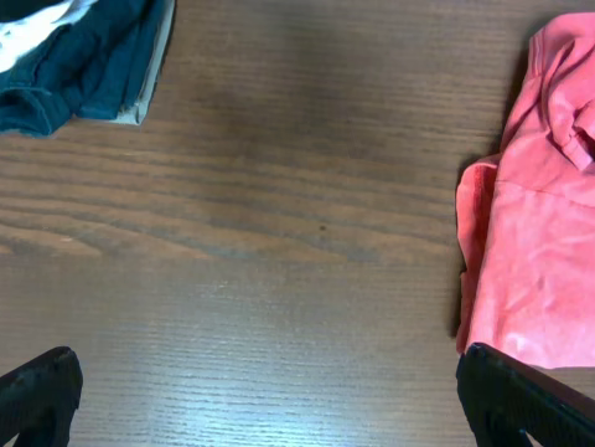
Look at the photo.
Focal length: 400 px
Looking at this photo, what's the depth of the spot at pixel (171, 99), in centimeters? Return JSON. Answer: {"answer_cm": 27.6}
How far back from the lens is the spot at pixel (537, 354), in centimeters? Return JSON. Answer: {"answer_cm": 24.8}
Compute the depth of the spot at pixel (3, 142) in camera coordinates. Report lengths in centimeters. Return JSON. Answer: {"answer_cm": 26.2}
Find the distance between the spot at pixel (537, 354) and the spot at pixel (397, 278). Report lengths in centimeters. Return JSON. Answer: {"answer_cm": 9.1}
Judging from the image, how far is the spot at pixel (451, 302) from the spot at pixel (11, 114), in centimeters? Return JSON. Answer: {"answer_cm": 29.2}
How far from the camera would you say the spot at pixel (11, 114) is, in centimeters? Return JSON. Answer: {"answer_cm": 21.1}
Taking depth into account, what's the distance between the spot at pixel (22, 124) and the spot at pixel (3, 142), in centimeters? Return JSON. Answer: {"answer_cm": 6.8}
